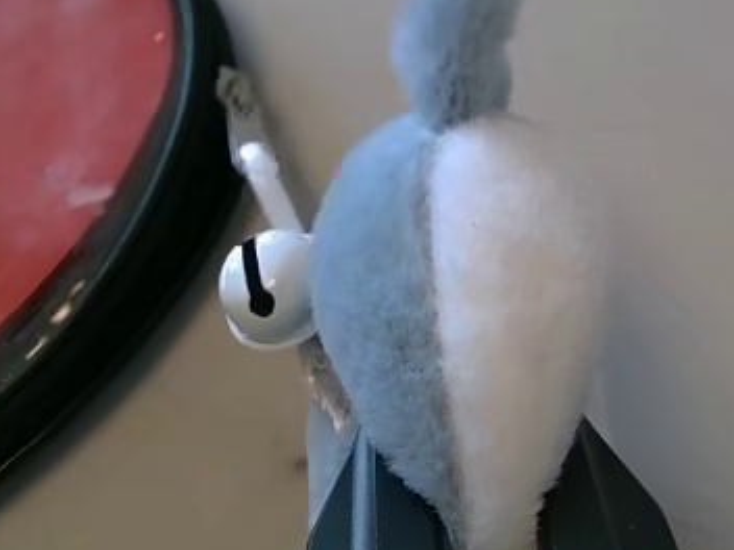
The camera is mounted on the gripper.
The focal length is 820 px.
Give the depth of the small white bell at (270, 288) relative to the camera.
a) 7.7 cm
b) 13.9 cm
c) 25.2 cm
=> b
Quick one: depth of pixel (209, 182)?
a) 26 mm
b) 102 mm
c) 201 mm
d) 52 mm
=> c
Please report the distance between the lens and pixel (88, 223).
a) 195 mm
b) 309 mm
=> a
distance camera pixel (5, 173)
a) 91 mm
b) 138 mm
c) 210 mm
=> c
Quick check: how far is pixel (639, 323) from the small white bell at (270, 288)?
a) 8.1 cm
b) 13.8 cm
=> a
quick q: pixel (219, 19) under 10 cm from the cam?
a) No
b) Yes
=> a
